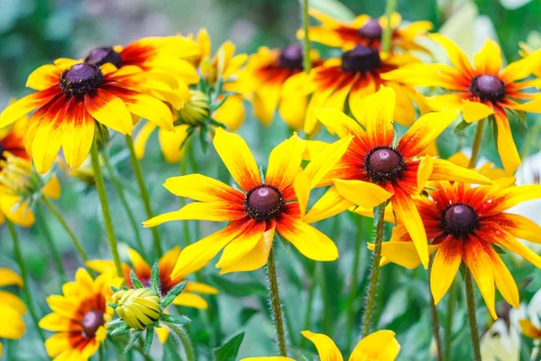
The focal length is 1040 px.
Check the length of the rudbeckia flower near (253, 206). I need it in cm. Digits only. 9.3
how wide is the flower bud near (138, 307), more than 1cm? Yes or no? Yes
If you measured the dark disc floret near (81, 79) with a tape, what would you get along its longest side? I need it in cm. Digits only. 2.1
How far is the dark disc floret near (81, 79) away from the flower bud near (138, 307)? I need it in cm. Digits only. 11.9
